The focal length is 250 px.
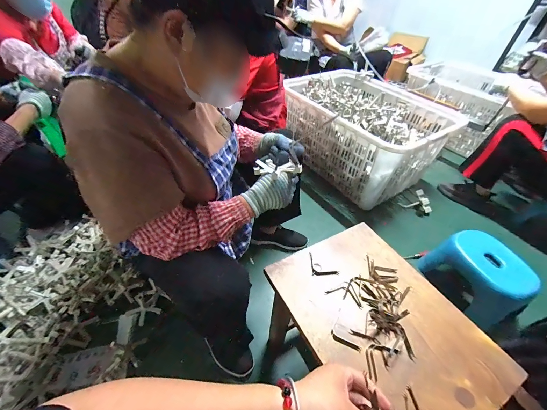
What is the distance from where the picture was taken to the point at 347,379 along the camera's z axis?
1.095 ft

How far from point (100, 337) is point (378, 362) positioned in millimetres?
788

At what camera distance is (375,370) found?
16.48 inches

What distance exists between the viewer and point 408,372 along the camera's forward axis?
419mm

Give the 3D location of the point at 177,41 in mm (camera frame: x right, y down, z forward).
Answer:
(-138, -234, 363)

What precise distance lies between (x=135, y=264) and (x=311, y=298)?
0.651 metres

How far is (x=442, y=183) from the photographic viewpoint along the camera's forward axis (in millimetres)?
1366

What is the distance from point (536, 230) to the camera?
122.4cm

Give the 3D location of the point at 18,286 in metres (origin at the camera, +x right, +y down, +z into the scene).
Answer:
(-0.798, 0.256, 0.794)

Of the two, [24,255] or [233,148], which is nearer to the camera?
[233,148]

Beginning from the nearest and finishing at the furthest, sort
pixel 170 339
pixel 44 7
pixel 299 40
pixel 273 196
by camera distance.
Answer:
pixel 299 40 < pixel 273 196 < pixel 170 339 < pixel 44 7

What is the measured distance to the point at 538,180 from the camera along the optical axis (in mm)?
1146

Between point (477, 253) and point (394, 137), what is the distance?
526 millimetres

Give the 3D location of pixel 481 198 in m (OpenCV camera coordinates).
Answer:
(1.055, -0.031, 1.292)

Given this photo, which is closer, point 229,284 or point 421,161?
point 229,284

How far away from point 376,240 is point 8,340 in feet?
3.318

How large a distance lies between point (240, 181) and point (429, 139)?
2.550 ft

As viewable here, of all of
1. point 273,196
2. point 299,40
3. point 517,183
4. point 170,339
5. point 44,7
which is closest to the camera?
point 299,40

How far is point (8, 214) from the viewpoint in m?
0.908

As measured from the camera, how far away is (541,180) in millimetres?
1133

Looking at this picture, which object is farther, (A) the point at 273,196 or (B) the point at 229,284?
(B) the point at 229,284

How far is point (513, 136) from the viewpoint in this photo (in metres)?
1.165

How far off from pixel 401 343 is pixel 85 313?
0.872 meters
